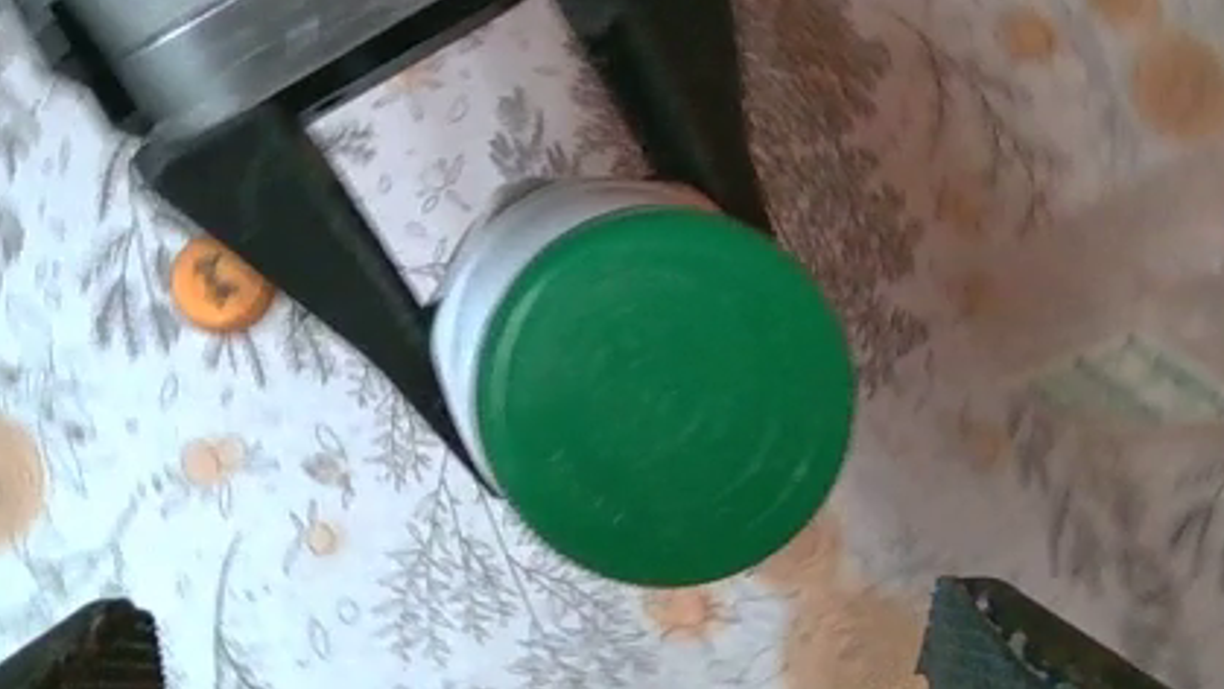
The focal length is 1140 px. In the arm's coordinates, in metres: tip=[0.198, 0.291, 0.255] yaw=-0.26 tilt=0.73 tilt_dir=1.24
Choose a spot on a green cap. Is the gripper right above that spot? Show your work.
Green cap: pixel (667, 383)
Spot straight below the gripper: (491, 586)
Gap right in the image ≈ 0.013 m
Gap up in the image ≈ 0.024 m
Image right, in the arm's axes = (cos(yaw), sin(yaw)) = (cos(-0.26), sin(-0.26)) = (0.966, -0.257)
Image up, in the arm's axes = (-sin(yaw), cos(yaw)) = (0.257, 0.966)
Move = gap right * image right + gap up * image up = 0.013 * (0.966, -0.257) + 0.024 * (0.257, 0.966) = (0.019, 0.020) m
New position = tip + move = (0.198, 0.291) + (0.019, 0.020) = (0.217, 0.311) m
Length of the move = sqrt(0.019^2 + 0.020^2) = 0.028 m
Lined up (within 0.02 m)? 0.028 >= 0.02, so no
